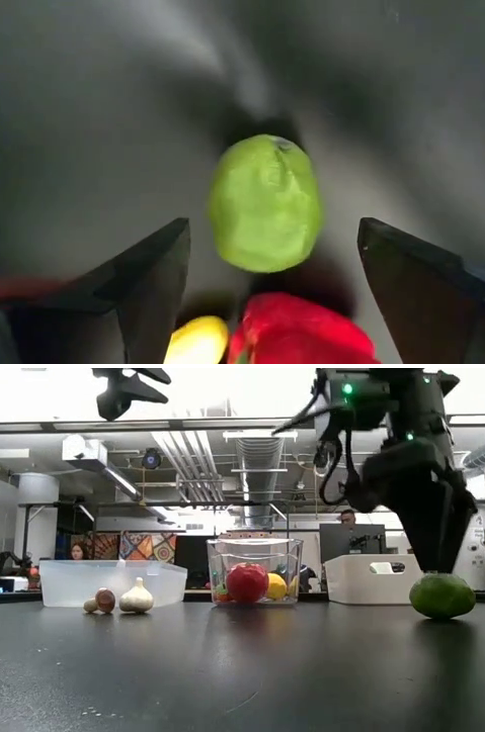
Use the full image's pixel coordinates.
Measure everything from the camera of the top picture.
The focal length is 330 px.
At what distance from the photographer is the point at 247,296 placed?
0.181 metres

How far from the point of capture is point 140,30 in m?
0.128

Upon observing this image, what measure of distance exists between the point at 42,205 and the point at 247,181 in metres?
0.119

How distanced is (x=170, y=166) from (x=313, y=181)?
0.068m

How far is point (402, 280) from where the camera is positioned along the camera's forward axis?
0.082 meters

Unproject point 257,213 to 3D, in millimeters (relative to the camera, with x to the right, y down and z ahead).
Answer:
(5, 11, 110)

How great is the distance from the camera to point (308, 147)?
0.465 feet

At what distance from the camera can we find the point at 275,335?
5.63 inches

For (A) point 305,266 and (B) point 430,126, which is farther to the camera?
(A) point 305,266

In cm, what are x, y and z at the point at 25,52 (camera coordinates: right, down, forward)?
(-8.9, -5.3, 13.6)

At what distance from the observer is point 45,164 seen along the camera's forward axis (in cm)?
15.8

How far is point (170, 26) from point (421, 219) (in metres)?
0.138

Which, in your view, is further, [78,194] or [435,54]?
[78,194]

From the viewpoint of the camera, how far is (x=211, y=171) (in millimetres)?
151

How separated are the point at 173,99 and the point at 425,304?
0.115 metres

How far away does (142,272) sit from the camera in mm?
69

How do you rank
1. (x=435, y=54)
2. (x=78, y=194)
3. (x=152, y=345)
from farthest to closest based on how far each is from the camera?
(x=78, y=194), (x=435, y=54), (x=152, y=345)

